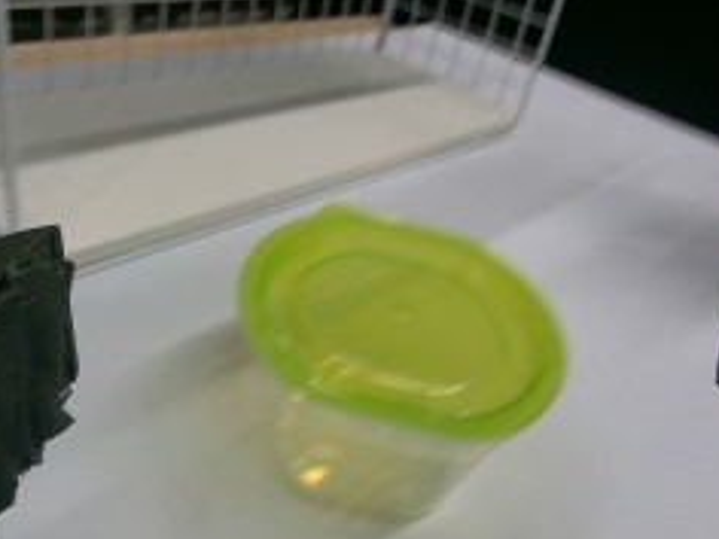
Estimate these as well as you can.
The lime-green lid seen at (397, 339) is less than 50 centimeters from camera, true?
Yep
Pixel (117, 321) is less than 40 centimeters from camera, true?
Yep
Pixel (473, 217) is less than 79 centimeters from camera, true?
Yep
Pixel (293, 211) is less than 50 centimeters from camera, true?
Yep
Pixel (272, 299) is less than 34 centimeters from camera, true?
Yep
Pixel (580, 248) is less than 20 centimeters from camera, true?
Nope
Is it the case that pixel (610, 181) lies farther from the camera than pixel (50, 98)?
Yep
What is the distance between pixel (473, 217) and the lime-green lid seen at (397, 339), measured point to point? Use cm.
Around 21.6 centimeters.
